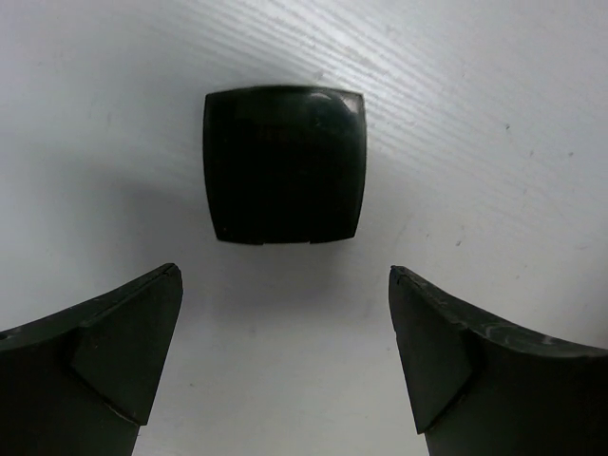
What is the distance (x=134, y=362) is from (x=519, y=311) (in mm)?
204

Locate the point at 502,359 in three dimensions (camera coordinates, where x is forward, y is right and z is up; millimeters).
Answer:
(66, 37, -23)

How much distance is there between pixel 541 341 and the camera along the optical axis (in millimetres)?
73

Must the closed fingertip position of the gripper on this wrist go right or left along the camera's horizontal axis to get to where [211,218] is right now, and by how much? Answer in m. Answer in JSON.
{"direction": "left", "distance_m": 0.036}

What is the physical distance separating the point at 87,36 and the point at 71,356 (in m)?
0.131

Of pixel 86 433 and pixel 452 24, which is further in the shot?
pixel 452 24

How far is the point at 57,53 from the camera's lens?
0.490 ft

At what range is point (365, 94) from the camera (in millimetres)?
163

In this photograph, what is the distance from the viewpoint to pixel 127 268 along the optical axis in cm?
18.7

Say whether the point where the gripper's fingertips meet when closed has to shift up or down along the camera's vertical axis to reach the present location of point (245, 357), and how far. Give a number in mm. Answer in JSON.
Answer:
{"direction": "down", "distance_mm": 55}

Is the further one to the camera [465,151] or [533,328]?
[533,328]

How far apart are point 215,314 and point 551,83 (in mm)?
197

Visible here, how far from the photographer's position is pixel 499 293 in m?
0.207

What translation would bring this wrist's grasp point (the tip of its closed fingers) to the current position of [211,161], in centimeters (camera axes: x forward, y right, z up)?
(0.1, -2.9, 4.5)

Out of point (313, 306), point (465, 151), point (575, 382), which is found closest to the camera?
point (575, 382)

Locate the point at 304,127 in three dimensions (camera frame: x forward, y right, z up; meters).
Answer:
(0.147, 0.003, 0.041)

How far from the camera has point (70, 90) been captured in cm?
15.5

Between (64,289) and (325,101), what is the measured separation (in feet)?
0.523

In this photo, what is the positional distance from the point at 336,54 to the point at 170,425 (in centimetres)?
22.8

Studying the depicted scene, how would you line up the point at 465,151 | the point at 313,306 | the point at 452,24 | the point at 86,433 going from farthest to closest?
1. the point at 313,306
2. the point at 465,151
3. the point at 452,24
4. the point at 86,433

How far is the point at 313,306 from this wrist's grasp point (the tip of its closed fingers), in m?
0.060

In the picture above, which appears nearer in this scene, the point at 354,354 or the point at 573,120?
the point at 573,120

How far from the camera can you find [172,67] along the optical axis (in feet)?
0.506

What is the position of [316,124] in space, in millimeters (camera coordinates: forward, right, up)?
(146, 8, 42)

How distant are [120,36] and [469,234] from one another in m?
0.185

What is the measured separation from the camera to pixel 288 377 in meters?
0.220

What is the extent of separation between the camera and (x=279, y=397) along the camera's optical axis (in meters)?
0.226
